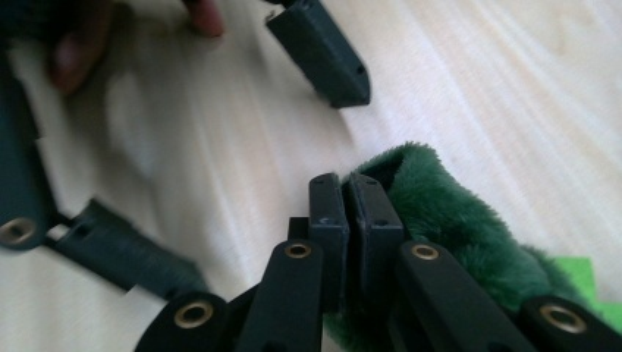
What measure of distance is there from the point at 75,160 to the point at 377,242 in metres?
0.13

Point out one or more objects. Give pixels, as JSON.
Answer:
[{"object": "light green tag", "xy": [580, 276]}]

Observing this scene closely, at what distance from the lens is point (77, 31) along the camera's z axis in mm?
111

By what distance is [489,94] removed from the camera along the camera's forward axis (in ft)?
0.43

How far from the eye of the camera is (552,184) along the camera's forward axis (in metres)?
0.12

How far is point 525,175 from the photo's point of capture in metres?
0.12

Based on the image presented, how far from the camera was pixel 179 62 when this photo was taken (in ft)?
0.47

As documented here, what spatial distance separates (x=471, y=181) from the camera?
0.386 feet

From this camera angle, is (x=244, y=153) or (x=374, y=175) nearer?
(x=374, y=175)

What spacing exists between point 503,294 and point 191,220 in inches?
3.88

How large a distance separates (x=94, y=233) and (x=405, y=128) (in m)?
0.11

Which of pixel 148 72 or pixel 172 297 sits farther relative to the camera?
pixel 148 72

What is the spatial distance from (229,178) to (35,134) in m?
0.06

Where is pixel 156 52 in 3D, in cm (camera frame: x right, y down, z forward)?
(-7.1, -5.7, 14.6)

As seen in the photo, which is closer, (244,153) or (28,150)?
(28,150)

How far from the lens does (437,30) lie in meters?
0.14

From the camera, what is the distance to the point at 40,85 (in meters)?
0.14

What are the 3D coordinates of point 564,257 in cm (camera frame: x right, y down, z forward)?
(8.5, 2.8, 10.7)
